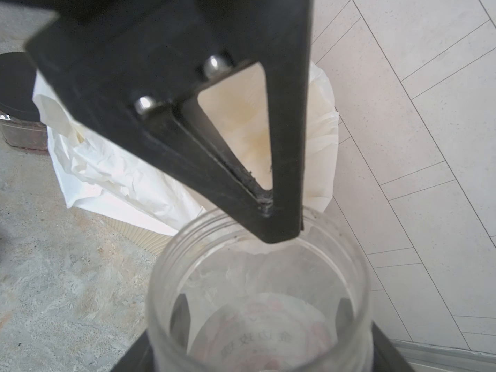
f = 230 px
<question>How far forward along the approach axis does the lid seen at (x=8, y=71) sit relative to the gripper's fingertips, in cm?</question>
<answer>~25.0 cm.</answer>
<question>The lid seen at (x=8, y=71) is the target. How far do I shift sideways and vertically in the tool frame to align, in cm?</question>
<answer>31.8 cm to the left, 6.6 cm up.</answer>
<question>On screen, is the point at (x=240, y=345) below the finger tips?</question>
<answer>Yes.</answer>
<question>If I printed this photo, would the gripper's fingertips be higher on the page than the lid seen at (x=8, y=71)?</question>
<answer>No.</answer>
